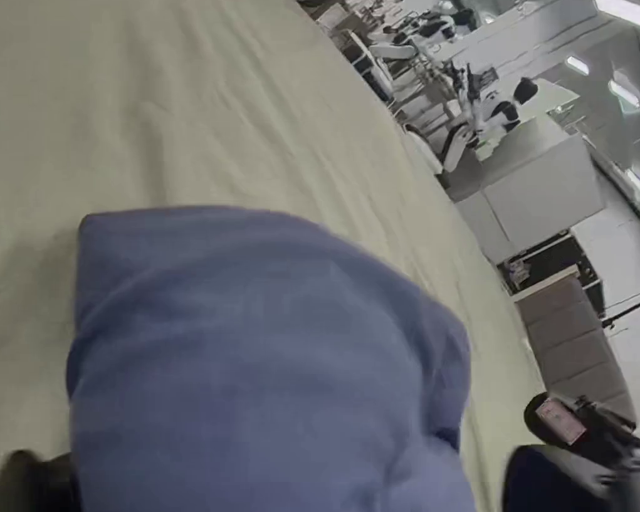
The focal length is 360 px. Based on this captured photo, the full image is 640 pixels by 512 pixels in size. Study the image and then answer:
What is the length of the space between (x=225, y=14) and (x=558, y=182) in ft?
12.117

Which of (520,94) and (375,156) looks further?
(520,94)

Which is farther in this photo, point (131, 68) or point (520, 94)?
point (520, 94)

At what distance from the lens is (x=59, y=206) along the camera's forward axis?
0.112m

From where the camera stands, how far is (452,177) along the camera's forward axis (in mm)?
3774

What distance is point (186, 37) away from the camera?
26.3 centimetres

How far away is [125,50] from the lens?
0.189 meters

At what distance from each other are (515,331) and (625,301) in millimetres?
6454

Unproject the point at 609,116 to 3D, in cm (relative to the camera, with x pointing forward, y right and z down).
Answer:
(627.1, 683.0, -349.2)

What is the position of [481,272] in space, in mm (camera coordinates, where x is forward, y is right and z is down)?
(990, 480, 45)

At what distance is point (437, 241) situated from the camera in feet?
2.071

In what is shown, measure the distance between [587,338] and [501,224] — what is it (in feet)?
8.033

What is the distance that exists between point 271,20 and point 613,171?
9.536 metres

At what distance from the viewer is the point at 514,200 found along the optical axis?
326.0 centimetres

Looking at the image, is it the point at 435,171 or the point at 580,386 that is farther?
the point at 435,171

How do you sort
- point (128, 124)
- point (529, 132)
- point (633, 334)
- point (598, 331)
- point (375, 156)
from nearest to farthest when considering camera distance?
1. point (128, 124)
2. point (375, 156)
3. point (598, 331)
4. point (529, 132)
5. point (633, 334)

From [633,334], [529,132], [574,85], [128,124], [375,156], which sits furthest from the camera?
[574,85]

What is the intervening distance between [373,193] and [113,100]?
334 mm

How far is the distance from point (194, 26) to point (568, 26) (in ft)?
22.086

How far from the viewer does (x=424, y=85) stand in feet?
11.802

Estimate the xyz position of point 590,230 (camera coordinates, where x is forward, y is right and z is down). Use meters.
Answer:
(6.370, 5.904, -0.661)

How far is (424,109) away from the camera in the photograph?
357.4cm

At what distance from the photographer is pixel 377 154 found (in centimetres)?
58.3
